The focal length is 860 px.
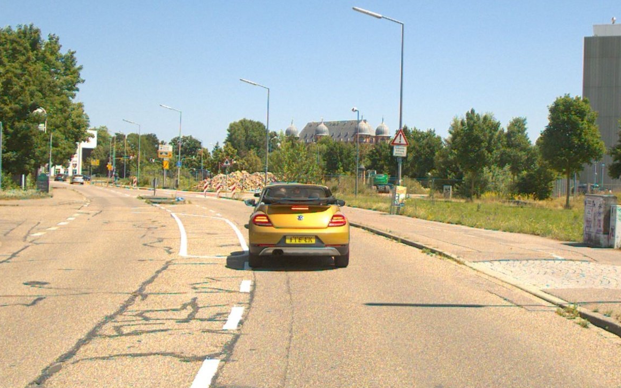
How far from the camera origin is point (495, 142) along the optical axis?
219ft

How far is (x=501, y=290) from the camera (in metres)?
12.5

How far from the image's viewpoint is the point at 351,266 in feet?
48.6

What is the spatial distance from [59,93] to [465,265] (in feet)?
205

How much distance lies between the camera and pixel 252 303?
36.5 feet

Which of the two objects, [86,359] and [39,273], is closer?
[86,359]

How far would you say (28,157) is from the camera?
54.6m

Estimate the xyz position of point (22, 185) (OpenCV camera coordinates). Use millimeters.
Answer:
(-18222, -536, 55497)

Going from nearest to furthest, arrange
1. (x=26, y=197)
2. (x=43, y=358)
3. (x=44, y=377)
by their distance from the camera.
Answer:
(x=44, y=377)
(x=43, y=358)
(x=26, y=197)

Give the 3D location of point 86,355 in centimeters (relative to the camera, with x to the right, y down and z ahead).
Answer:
(-200, 138, 784)

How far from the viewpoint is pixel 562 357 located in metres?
7.68

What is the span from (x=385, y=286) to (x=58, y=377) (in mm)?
6636

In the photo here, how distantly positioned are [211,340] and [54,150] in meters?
57.7

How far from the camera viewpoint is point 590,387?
6502 mm

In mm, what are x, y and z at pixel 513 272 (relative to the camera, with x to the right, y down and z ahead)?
(3453, 1279, 14594)

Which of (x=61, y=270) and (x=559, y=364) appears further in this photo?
(x=61, y=270)

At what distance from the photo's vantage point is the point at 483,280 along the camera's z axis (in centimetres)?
1383

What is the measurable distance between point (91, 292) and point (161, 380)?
5.77 m

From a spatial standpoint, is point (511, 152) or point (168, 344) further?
point (511, 152)

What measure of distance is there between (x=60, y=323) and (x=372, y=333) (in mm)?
3586

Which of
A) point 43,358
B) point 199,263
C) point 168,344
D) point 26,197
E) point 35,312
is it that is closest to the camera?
point 43,358

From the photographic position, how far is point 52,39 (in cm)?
7890

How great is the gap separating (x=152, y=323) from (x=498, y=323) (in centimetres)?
379
